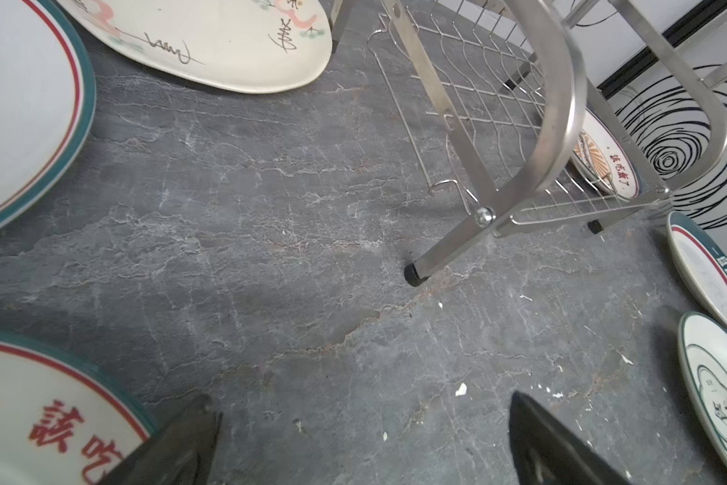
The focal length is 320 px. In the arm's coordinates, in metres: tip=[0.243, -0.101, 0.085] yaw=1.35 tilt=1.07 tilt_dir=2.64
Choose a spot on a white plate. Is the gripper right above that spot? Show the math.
White plate: pixel (205, 10)
Going straight down, the gripper lands at: (287, 419)
Error right in the image ≈ -0.097 m
Error up in the image ≈ 0.260 m
Image right, in the arm's axes = (cos(yaw), sin(yaw)) = (cos(1.35), sin(1.35)) = (0.219, 0.976)
Image up, in the arm's axes = (-sin(yaw), cos(yaw)) = (-0.976, 0.219)
Move = error right × image right + error up × image up = -0.097 × (0.219, 0.976) + 0.260 × (-0.976, 0.219) = (-0.275, -0.038) m
Target = tip + move = (0.243, -0.101) + (-0.275, -0.038) = (-0.032, -0.139) m
Distance to move = √((-0.275)² + (-0.038)²) = 0.278 m
Lined up (within 0.02 m)? 0.278 ≥ 0.02, so no
